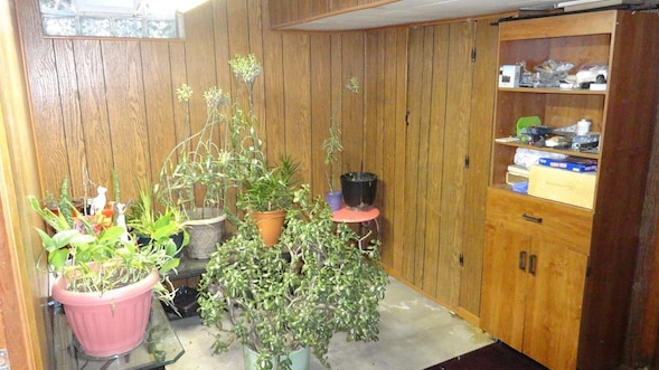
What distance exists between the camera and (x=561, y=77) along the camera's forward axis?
252 centimetres

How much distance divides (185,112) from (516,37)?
2.12m

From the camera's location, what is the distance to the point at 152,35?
313 centimetres

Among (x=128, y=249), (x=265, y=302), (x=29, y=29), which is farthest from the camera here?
(x=29, y=29)

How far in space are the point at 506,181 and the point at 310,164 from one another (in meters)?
1.56

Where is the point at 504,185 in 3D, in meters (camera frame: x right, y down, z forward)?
(1.01, 0.00, 2.82)

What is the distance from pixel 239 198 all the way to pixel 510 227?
1682 mm

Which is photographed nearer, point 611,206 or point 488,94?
point 611,206

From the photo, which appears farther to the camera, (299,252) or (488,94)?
(488,94)

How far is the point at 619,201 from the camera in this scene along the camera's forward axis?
2.34m

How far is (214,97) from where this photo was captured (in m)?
3.12

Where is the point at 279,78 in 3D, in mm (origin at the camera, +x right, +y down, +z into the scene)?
(-372, -785, 3592)

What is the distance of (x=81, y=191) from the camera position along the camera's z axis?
305cm

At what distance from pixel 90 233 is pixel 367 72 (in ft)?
9.02

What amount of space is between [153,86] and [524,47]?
227 cm

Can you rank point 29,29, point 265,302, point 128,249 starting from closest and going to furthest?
1. point 128,249
2. point 265,302
3. point 29,29

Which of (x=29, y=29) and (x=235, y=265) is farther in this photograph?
(x=29, y=29)

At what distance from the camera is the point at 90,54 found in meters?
2.95

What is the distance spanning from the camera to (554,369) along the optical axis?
2.56 m

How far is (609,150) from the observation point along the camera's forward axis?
2.23 m

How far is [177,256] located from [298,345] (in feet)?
3.64

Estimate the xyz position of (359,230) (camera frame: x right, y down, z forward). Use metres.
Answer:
(0.26, 0.39, 4.19)

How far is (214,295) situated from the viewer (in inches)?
89.9
